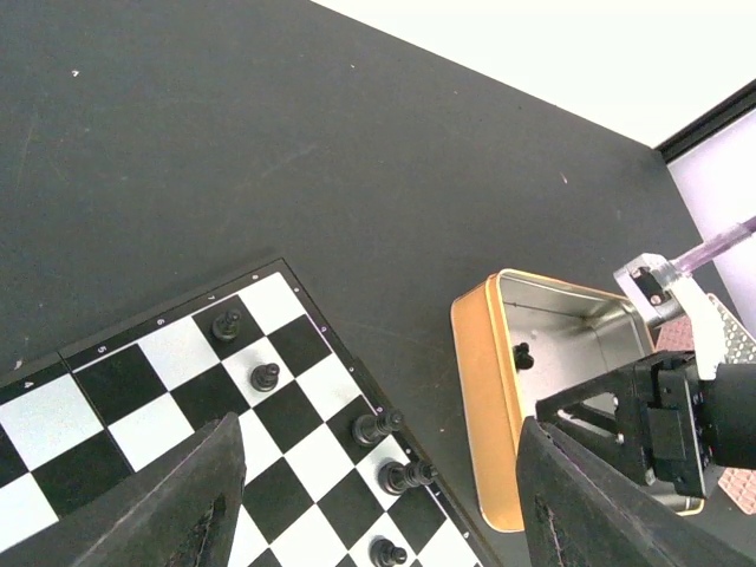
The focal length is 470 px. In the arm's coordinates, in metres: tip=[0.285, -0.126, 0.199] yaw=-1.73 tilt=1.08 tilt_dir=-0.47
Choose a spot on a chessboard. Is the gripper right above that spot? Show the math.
Chessboard: at (92, 412)
Going straight down, the gripper lands at: (203, 515)
Gap right in the image ≈ -0.063 m
Gap up in the image ≈ 0.040 m
Image right, in the arm's axes = (cos(yaw), sin(yaw)) = (cos(-1.73), sin(-1.73)) = (-0.159, -0.987)
Image up, in the arm's axes = (-sin(yaw), cos(yaw)) = (0.987, -0.159)
Move = gap right × image right + gap up × image up = -0.063 × (-0.159, -0.987) + 0.040 × (0.987, -0.159) = (0.049, 0.056) m
New position = tip + move = (0.285, -0.126) + (0.049, 0.056) = (0.334, -0.070) m
Length of the move = √(0.049² + 0.056²) = 0.074 m
Lined up (within 0.02 m)? 0.074 ≥ 0.02, so no
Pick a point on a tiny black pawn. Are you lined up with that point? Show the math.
Tiny black pawn: at (379, 549)
Going straight down, the gripper lands at: (203, 515)
Gap right in the image ≈ 0.094 m
Gap up in the image ≈ -0.013 m
Image right, in the arm's axes = (cos(yaw), sin(yaw)) = (cos(-1.73), sin(-1.73)) = (-0.159, -0.987)
Image up, in the arm's axes = (-sin(yaw), cos(yaw)) = (0.987, -0.159)
Move = gap right × image right + gap up × image up = 0.094 × (-0.159, -0.987) + (-0.013) × (0.987, -0.159) = (-0.028, -0.091) m
New position = tip + move = (0.285, -0.126) + (-0.028, -0.091) = (0.257, -0.217) m
Length of the move = √((-0.028)² + (-0.091)²) = 0.095 m
Lined up (within 0.02 m)? 0.095 ≥ 0.02, so no
